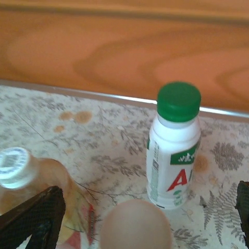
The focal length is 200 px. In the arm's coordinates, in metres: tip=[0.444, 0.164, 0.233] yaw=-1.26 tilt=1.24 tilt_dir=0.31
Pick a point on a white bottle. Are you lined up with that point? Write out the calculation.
White bottle: at (174, 160)
Going straight down, the gripper lands at: (150, 210)
Error right in the image ≈ 0.026 m
Error up in the image ≈ 0.078 m
Image right, in the arm's axes = (cos(yaw), sin(yaw)) = (cos(-1.26), sin(-1.26)) = (0.306, -0.952)
Image up, in the arm's axes = (-sin(yaw), cos(yaw)) = (0.952, 0.306)
Move = error right × image right + error up × image up = 0.026 × (0.306, -0.952) + 0.078 × (0.952, 0.306) = (0.082, -0.001) m
New position = tip + move = (0.444, 0.164) + (0.082, -0.001) = (0.526, 0.163) m
Distance to move = √(0.082² + (-0.001)²) = 0.082 m
Lined up (within 0.02 m)? 0.082 ≥ 0.02, so no
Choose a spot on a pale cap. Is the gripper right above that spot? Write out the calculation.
Pale cap: at (135, 225)
Going straight down, the gripper lands at: (150, 210)
Error right in the image ≈ -0.008 m
Error up in the image ≈ -0.008 m
Image right, in the arm's axes = (cos(yaw), sin(yaw)) = (cos(-1.26), sin(-1.26)) = (0.306, -0.952)
Image up, in the arm's axes = (-sin(yaw), cos(yaw)) = (0.952, 0.306)
Move = error right × image right + error up × image up = -0.008 × (0.306, -0.952) + (-0.008) × (0.952, 0.306) = (-0.010, 0.005) m
New position = tip + move = (0.444, 0.164) + (-0.010, 0.005) = (0.434, 0.169) m
Distance to move = √((-0.010)² + 0.005²) = 0.011 m
Lined up (within 0.02 m)? 0.011 < 0.02, so yes
